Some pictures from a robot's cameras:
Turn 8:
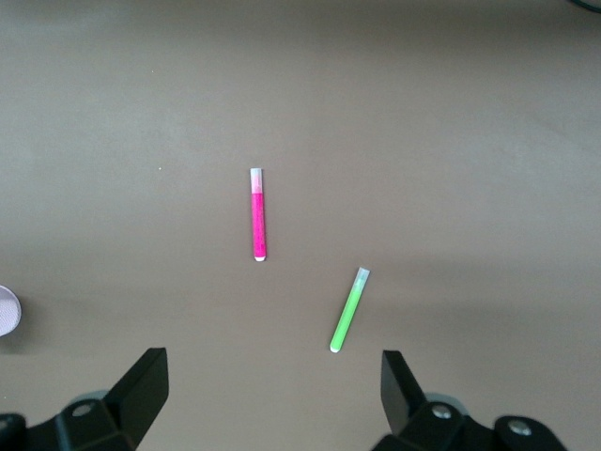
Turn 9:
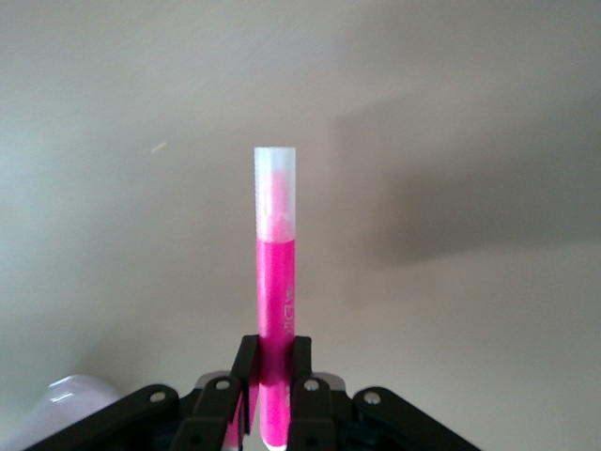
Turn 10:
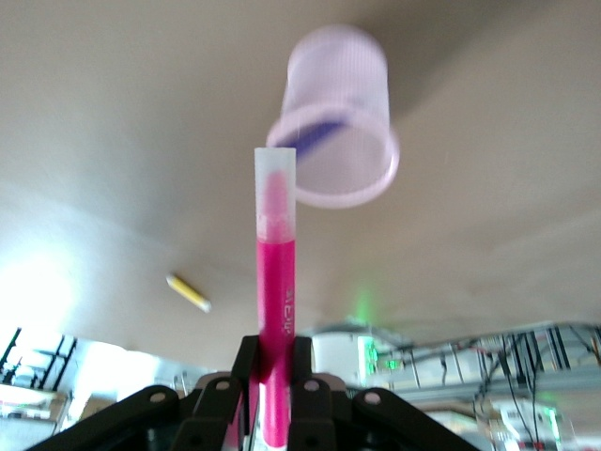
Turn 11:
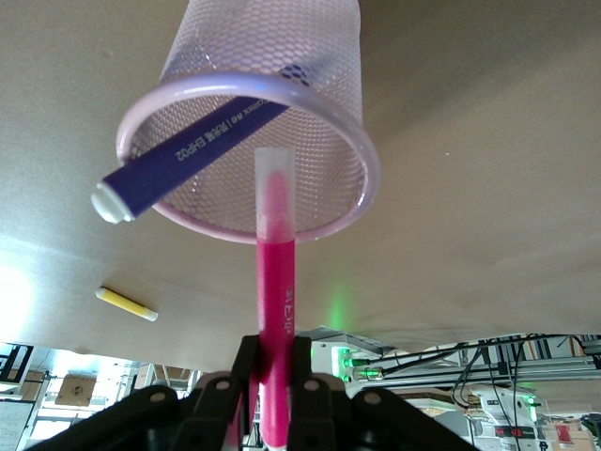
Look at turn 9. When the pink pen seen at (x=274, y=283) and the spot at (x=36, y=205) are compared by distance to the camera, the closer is the pink pen seen at (x=274, y=283).
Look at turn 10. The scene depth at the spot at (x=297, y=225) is 49 cm.
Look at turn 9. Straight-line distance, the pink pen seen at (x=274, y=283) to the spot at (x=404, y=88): 12 cm.
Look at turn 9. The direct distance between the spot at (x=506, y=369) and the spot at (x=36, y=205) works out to 38 cm.
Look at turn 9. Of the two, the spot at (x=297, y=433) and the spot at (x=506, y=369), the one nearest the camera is the spot at (x=297, y=433).
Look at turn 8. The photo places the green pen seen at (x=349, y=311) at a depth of 53 cm.
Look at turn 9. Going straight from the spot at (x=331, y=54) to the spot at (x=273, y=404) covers 17 cm.
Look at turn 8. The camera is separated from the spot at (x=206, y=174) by 52 cm.
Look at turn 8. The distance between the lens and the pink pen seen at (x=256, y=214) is 52 cm.
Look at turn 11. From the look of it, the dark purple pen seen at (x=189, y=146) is 12 cm from the camera.
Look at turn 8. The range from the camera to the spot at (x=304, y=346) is 54 cm.
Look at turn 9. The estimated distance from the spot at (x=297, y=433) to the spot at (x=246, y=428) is 5 cm.
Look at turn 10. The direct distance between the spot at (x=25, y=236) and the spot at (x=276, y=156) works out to 62 cm.
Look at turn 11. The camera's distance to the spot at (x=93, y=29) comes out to 18 cm.
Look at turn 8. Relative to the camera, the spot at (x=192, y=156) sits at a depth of 52 cm.
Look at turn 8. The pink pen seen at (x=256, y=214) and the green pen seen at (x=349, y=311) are 19 cm apart.
